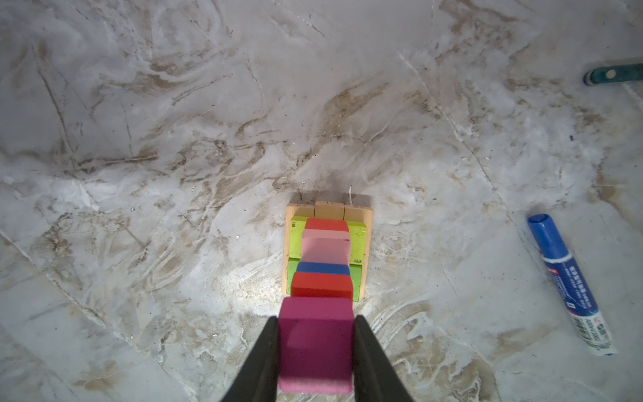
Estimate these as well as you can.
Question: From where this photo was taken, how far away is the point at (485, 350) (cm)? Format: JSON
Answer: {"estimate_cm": 21.6}

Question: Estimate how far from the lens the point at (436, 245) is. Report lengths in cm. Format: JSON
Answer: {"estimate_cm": 20.5}

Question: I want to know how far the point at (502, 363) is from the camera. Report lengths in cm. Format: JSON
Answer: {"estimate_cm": 21.7}

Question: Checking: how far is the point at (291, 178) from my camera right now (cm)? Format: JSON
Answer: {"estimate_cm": 20.4}

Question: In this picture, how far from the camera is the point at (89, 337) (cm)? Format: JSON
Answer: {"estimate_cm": 23.6}

